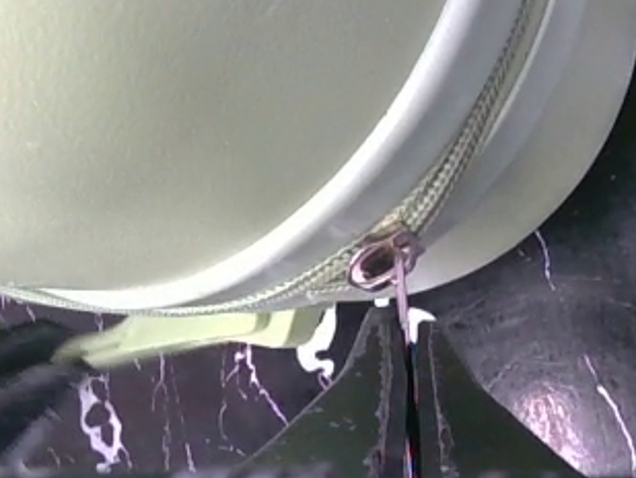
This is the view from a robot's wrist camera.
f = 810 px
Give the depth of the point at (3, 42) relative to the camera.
11.4cm.
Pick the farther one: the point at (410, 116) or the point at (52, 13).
The point at (410, 116).
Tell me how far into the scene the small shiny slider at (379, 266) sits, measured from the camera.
15.2cm.
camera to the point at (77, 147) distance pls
12.4cm.
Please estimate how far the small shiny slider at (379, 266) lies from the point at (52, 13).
7.1cm.
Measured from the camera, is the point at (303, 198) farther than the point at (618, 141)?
No.
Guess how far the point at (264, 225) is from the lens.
14.4cm.
